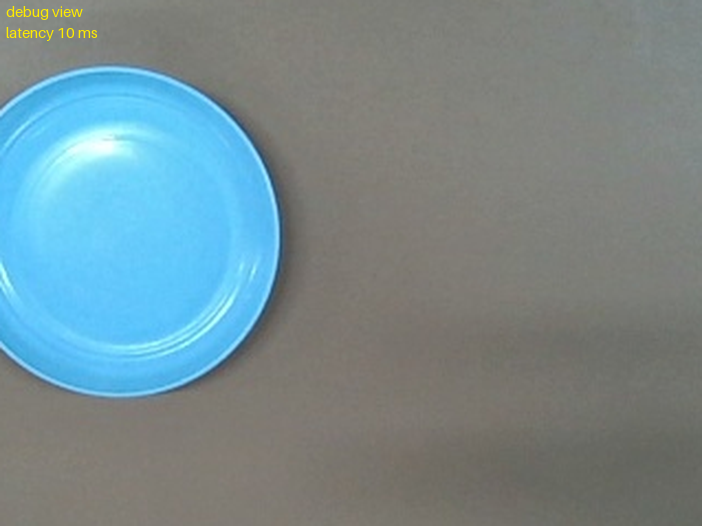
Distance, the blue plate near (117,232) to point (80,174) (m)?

around 0.041 metres

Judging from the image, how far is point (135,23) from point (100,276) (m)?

around 0.154 metres

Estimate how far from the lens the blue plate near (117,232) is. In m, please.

around 0.515 metres

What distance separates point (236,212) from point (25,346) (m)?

around 0.156 metres

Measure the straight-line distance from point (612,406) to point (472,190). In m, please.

around 0.167 metres

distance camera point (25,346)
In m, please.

around 0.507 metres

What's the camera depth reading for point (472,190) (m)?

around 0.540 metres

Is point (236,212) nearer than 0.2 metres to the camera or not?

no

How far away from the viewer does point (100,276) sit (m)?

around 0.517 metres

